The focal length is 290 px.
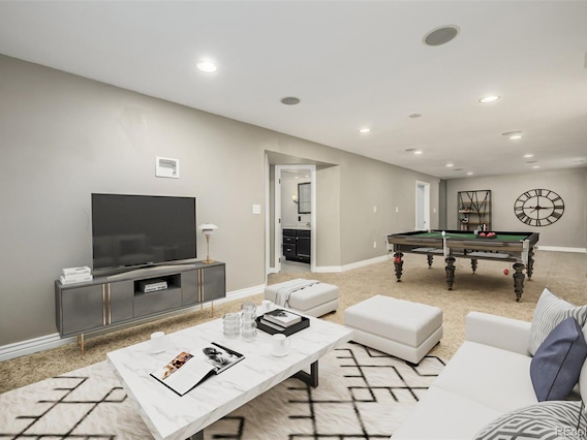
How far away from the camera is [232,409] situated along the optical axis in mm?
1317

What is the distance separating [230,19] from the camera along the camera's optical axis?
2.02 meters

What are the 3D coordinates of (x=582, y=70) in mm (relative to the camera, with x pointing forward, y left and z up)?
(2771, -2723, 1408)

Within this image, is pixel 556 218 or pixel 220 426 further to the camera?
pixel 556 218

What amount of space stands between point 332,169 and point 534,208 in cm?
750

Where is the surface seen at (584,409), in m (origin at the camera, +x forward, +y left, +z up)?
(0.86, -0.85, -0.55)

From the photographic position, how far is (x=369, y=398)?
1.87m

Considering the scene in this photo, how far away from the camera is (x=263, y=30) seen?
2147 millimetres

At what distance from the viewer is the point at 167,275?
3059mm

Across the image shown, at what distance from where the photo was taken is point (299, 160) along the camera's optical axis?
544 cm

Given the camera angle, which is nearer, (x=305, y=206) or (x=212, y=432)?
(x=212, y=432)

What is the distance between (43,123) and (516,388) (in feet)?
12.7

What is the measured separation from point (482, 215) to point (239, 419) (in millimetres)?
10900

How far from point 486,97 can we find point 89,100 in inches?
168

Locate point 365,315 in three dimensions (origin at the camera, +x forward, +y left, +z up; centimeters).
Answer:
(251, -62, -82)

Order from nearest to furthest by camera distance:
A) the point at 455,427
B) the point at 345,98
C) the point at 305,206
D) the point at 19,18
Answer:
the point at 455,427, the point at 19,18, the point at 345,98, the point at 305,206

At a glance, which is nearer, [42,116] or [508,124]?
[42,116]

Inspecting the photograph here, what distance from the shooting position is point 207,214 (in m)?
3.80

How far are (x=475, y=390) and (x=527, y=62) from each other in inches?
111

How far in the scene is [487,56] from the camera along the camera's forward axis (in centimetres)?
251

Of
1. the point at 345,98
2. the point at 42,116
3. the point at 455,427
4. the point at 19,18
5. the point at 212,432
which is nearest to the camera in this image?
the point at 455,427

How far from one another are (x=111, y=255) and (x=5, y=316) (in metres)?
0.89

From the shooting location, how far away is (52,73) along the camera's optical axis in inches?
105
